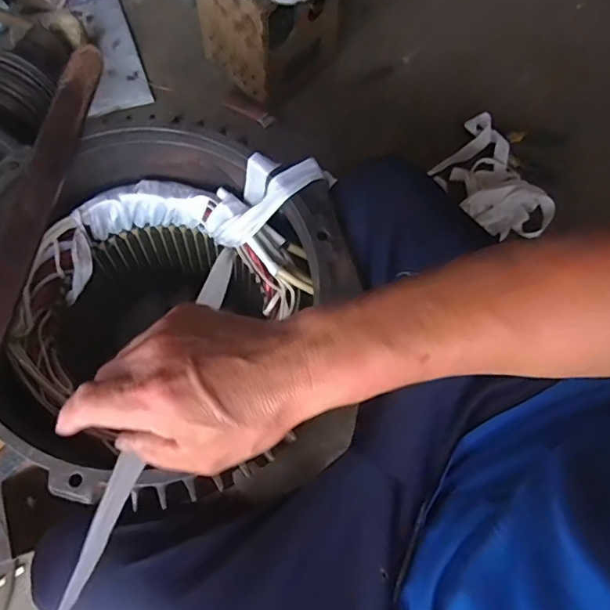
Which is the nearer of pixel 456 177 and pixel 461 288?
pixel 461 288

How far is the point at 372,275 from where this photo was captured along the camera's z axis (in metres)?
0.495

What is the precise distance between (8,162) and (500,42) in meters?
1.081

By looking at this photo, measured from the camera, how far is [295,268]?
0.554 meters

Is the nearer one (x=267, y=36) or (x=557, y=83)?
(x=267, y=36)

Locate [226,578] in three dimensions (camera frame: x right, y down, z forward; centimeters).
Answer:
(-6.4, 22.1, 40.5)

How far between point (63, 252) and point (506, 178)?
0.814 m

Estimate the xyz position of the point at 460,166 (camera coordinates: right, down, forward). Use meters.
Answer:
(0.287, -0.255, 1.011)

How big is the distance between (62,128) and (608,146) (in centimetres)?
109.8

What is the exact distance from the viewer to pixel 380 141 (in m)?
1.085

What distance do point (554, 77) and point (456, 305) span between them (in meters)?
1.084

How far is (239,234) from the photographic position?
550 millimetres

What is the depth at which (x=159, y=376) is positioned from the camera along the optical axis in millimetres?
254

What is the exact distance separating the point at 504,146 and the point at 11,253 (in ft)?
2.881

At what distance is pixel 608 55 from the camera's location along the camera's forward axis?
3.716 ft

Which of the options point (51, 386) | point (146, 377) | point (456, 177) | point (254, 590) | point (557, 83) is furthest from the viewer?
point (557, 83)

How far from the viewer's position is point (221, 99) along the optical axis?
41.73 inches

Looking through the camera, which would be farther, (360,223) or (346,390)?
(360,223)

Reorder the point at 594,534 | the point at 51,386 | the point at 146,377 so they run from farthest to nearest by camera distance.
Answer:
the point at 51,386
the point at 594,534
the point at 146,377

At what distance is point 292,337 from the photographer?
28.8 cm

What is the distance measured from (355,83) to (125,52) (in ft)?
1.555

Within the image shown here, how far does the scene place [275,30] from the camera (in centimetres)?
88.1

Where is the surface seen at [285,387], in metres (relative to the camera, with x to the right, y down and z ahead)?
(-0.011, 0.044, 0.274)
